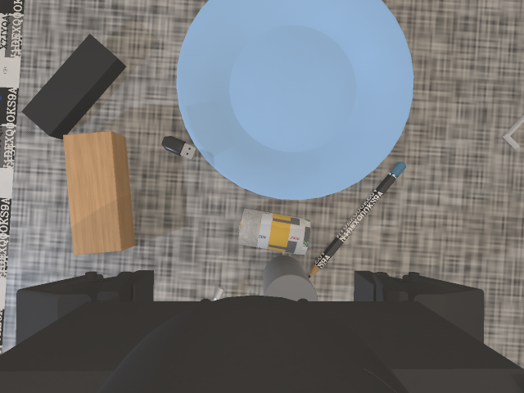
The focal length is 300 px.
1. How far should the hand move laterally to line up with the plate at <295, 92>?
Right 3.9 centimeters
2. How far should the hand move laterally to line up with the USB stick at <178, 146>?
Left 7.1 centimeters
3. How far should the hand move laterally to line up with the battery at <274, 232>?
Right 1.7 centimeters
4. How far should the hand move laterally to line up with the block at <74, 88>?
Left 16.4 centimeters
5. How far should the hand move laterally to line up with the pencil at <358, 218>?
Right 9.8 centimeters
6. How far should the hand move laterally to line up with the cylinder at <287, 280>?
Right 2.4 centimeters
